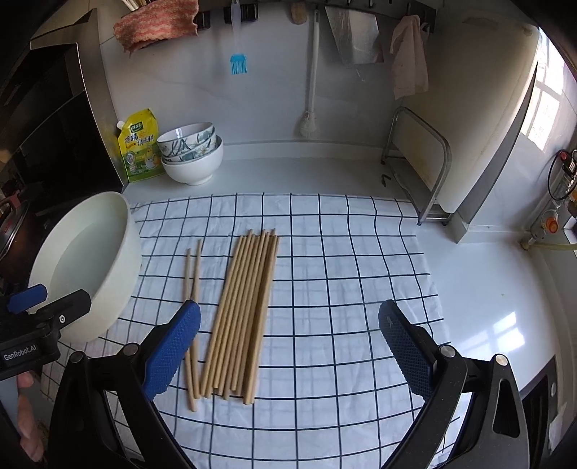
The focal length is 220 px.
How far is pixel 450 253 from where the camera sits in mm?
325

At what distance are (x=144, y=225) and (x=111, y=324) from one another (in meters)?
0.198

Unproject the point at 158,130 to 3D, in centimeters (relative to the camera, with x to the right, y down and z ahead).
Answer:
(-30.5, -26.7, 39.7)

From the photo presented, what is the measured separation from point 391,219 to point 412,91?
23.6 cm

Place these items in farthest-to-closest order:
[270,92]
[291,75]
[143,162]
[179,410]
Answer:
[143,162] → [270,92] → [291,75] → [179,410]

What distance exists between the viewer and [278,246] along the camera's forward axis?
328mm

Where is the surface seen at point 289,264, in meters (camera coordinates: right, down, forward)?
(-0.001, 0.026, 0.312)

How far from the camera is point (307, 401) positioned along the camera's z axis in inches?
7.90

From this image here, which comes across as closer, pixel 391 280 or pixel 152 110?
pixel 391 280

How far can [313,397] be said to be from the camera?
0.204 meters

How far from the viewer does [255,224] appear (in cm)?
35.6

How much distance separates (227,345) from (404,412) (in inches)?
9.13

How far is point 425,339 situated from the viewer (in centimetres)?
7.0

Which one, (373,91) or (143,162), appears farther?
(143,162)

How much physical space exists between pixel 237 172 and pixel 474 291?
0.525 m

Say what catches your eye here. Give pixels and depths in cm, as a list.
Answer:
- checked cloth [343,253]: 32.4 cm

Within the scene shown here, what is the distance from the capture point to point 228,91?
0.366 m

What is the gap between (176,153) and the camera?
337 mm
